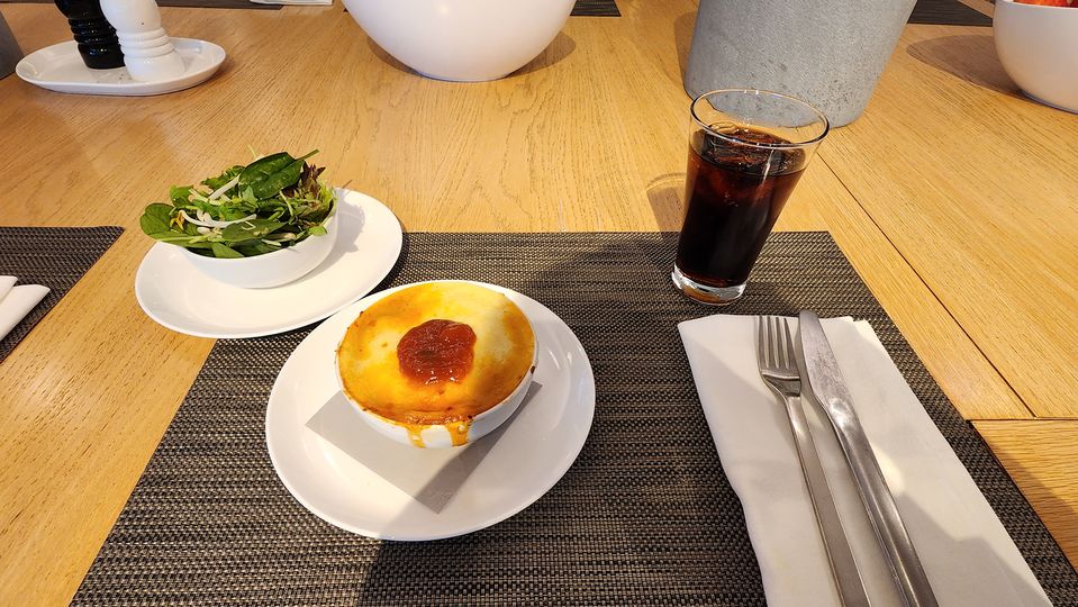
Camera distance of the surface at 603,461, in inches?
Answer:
14.7 in, roughly.
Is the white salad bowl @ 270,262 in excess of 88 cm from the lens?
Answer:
No
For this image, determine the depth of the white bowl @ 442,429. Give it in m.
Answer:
It's roughly 0.337 m from the lens.
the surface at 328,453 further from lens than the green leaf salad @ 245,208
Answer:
No
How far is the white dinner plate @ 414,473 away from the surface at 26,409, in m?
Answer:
approx 0.252 m
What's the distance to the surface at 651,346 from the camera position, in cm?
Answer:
I'd estimate 44.2 cm.
